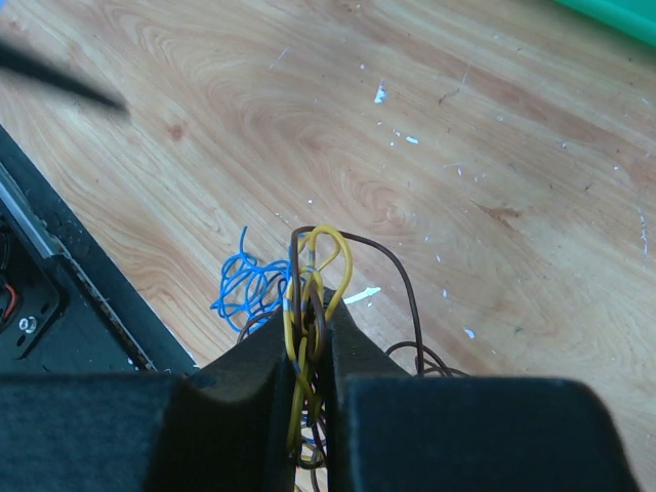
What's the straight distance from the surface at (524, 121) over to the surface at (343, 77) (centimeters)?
12.7

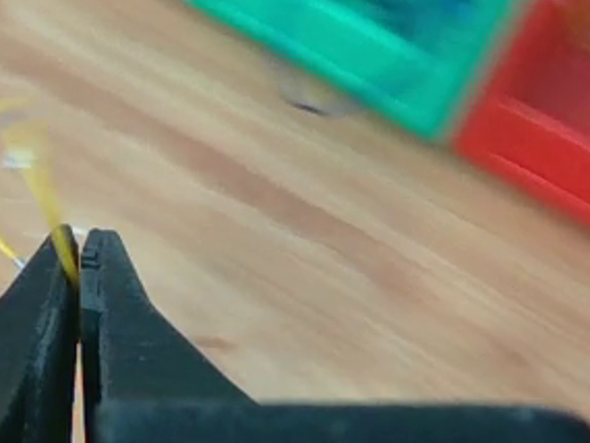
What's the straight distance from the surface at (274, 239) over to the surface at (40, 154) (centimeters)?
10.8

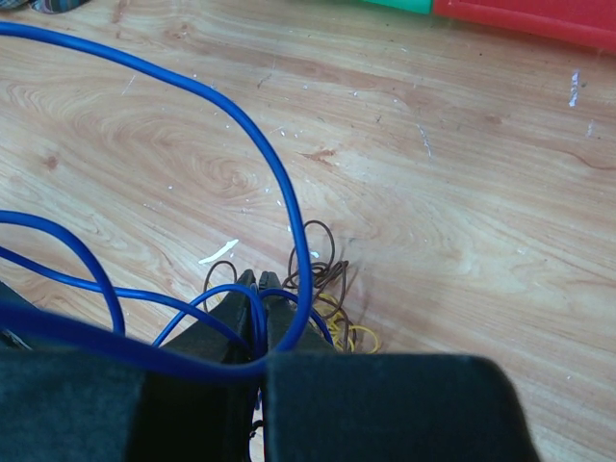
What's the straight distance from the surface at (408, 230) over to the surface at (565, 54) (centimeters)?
14.6

